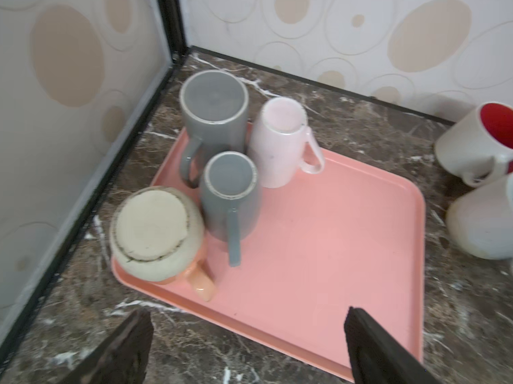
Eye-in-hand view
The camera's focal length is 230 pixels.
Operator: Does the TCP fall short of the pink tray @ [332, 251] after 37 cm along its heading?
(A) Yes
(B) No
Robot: B
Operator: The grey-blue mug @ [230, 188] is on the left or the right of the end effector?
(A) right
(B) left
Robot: B
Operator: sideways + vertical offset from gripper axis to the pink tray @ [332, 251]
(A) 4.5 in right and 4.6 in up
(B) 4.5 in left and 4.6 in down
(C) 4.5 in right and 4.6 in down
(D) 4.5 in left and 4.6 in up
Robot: C
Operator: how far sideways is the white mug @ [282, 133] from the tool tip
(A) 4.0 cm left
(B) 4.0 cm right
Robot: B
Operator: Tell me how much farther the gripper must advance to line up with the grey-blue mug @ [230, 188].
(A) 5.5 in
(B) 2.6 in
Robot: A
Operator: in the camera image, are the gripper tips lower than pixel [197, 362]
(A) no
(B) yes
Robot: A
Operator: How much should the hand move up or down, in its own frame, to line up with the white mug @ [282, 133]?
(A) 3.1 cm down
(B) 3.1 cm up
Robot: B
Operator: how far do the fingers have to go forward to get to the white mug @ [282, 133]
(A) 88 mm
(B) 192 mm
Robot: B
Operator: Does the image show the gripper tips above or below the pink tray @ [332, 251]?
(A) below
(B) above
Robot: A
